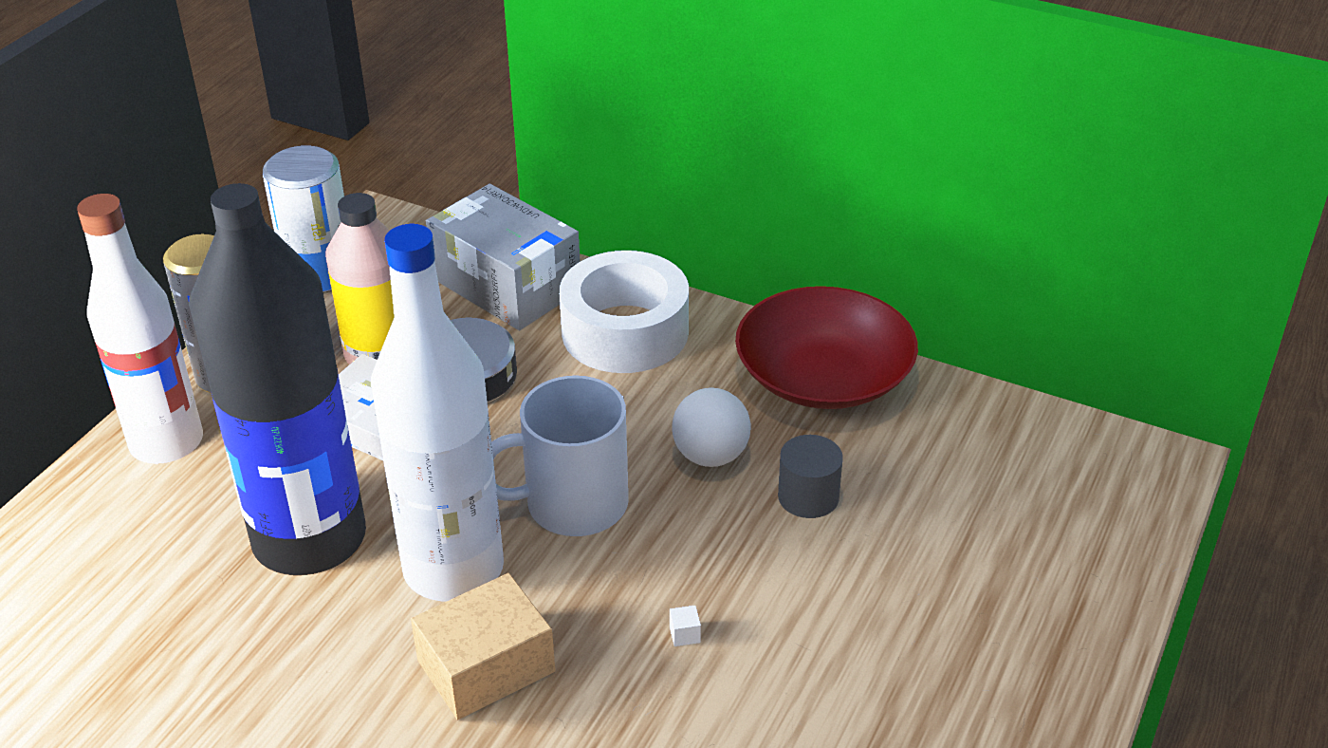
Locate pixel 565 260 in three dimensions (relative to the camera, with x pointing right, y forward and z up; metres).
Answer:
(-0.087, 1.407, 0.101)

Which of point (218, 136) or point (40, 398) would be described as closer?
point (40, 398)

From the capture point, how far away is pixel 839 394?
1328mm

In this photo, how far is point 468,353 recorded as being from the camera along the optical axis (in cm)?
105.6

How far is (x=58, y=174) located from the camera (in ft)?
4.855

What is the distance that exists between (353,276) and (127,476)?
0.240 meters

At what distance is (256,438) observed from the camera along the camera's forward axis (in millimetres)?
1092

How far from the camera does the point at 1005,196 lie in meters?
1.586

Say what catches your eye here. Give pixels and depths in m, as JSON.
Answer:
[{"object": "bottle", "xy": [360, 278], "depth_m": 1.294}, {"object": "cube", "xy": [685, 626], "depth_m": 1.118}]

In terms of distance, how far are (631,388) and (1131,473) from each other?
0.414 m

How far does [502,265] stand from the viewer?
136.6 cm

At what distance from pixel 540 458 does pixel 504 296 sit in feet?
0.858

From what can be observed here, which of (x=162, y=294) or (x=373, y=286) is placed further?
(x=373, y=286)

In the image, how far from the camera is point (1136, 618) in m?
1.145

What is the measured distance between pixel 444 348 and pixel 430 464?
0.087 meters

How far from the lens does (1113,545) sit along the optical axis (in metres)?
1.200

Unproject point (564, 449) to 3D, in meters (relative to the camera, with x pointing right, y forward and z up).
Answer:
(-0.072, 1.152, -0.055)

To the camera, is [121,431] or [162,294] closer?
[162,294]
